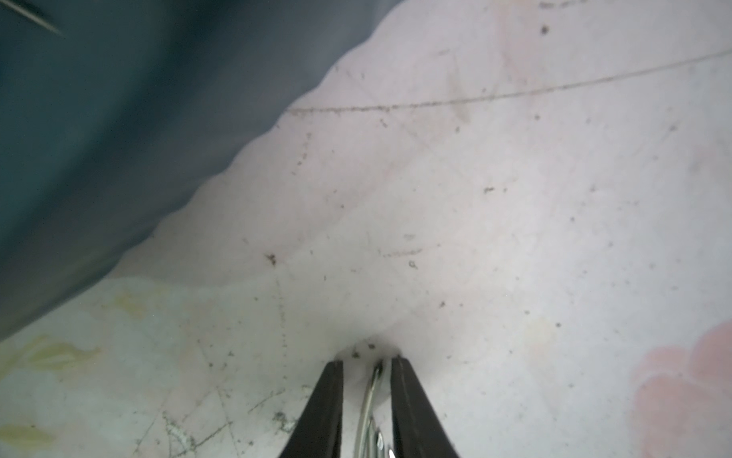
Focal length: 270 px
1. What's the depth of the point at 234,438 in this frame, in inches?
4.2 in.
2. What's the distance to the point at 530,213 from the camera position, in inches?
3.2 in.
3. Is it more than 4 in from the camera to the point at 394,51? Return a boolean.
False
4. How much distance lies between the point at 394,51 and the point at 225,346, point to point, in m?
0.106 m.
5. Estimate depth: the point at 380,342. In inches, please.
3.7 in.
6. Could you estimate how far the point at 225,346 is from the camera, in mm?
97 mm.
